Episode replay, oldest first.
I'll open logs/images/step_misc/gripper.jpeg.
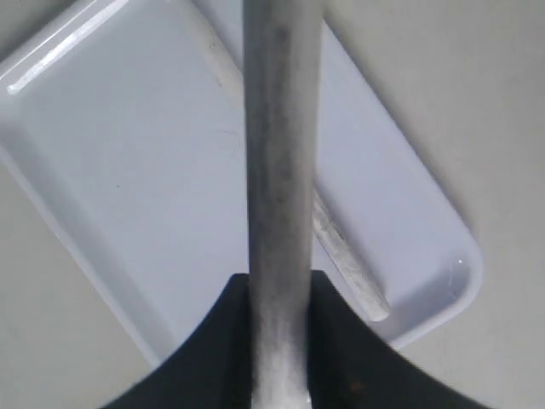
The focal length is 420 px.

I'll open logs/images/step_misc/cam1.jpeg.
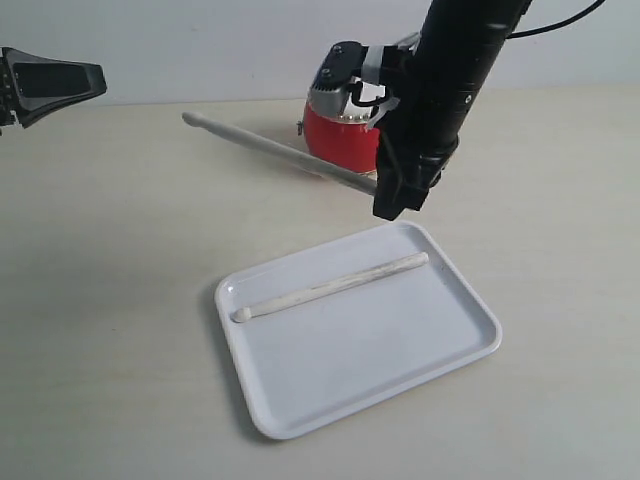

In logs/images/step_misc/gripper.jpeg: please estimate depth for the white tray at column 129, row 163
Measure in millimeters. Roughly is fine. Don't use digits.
two hundred forty-eight millimetres

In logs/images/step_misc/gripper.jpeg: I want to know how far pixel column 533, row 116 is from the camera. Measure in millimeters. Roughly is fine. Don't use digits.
two hundred thirty-two millimetres

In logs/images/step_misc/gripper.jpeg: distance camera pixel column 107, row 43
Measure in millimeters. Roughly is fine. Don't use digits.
two hundred forty-three millimetres

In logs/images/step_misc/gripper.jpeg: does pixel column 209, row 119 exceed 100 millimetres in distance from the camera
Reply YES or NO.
YES

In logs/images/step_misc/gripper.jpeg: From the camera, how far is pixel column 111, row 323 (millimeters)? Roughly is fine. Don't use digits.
two hundred fifty-eight millimetres

